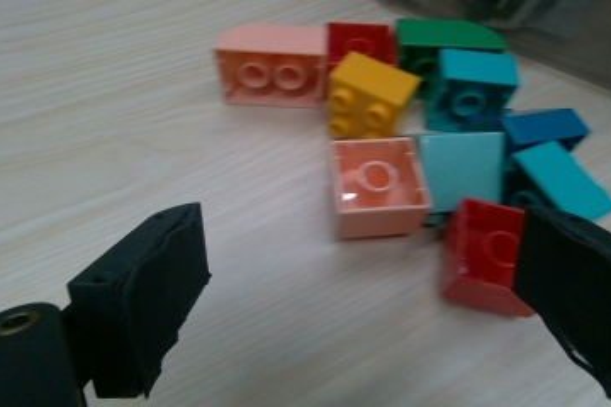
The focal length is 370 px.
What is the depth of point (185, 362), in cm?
12.1
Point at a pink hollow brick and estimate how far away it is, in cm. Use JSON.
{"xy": [379, 185], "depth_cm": 14.1}
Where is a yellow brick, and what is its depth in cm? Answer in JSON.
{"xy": [372, 92], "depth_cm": 14.5}
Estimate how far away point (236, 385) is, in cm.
11.8
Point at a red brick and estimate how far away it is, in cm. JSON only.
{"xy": [486, 255], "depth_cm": 12.2}
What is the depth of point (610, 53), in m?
0.18
